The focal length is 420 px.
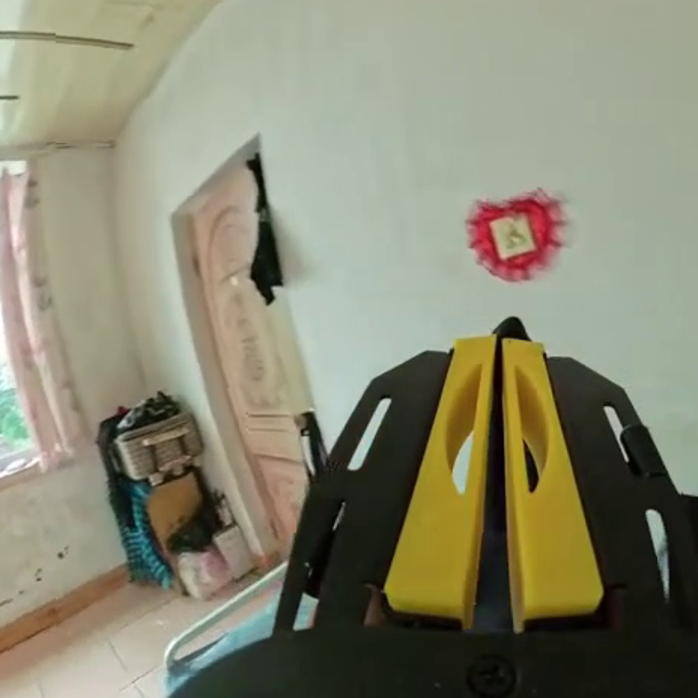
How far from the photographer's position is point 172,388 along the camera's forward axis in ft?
11.265

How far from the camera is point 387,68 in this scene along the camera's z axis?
4.846ft

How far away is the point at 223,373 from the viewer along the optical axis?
9.925 feet

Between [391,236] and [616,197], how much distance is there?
2.780 ft

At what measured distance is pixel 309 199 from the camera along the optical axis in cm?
189.0

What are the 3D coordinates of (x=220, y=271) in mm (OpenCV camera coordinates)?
(-847, -485, 2743)

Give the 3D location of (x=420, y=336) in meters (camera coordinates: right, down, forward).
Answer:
(0.270, -0.050, 1.607)

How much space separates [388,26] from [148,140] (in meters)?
2.442

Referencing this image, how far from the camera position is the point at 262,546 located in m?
2.995

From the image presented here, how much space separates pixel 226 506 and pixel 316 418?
5.103 feet

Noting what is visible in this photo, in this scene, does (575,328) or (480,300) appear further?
(480,300)

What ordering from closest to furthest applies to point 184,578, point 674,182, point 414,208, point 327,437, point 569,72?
point 674,182 → point 569,72 → point 414,208 → point 327,437 → point 184,578

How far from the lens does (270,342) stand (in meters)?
2.466

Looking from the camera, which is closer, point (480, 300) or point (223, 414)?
point (480, 300)

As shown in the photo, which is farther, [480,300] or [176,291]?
[176,291]

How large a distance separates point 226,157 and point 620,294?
2.180 m

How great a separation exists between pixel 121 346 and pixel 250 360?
1855mm

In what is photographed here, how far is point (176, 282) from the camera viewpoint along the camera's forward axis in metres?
2.996

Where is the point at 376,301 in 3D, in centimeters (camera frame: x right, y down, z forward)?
(10.8, -19.2, 172.4)

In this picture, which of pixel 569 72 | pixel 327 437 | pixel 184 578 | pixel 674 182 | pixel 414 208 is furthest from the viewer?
pixel 184 578

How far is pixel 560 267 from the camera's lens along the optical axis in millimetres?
1183

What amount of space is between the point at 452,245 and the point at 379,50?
885mm

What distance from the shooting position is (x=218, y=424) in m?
3.016
